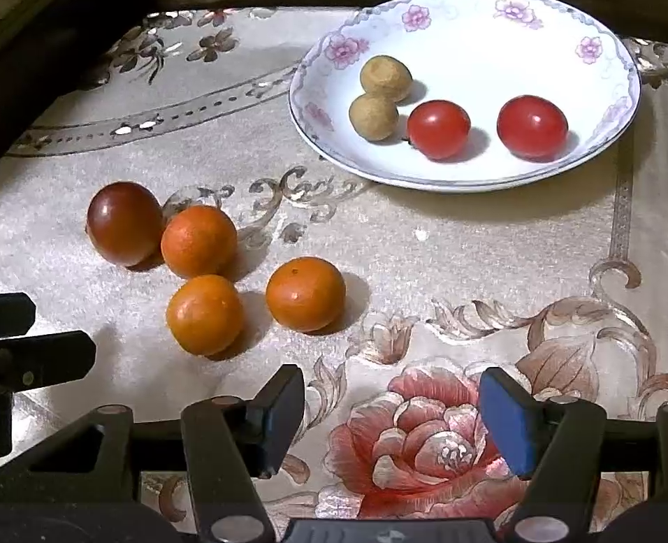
Q: Depth-wise, which is further back, the spot at (97, 141) or the spot at (643, 224)?
A: spot at (97, 141)
Q: Depth-wise, which is further back, the spot at (150, 397) or the spot at (35, 382)?
A: spot at (150, 397)
Q: Depth-wise, which is further back, the spot at (474, 388) or the spot at (258, 184)?
A: spot at (258, 184)
Q: i need the depth for the spot at (427, 498)
[inches]
A: 6.3
Q: Checking: how far is the spot at (643, 224) from the spot at (97, 141) (inches)?
A: 13.3
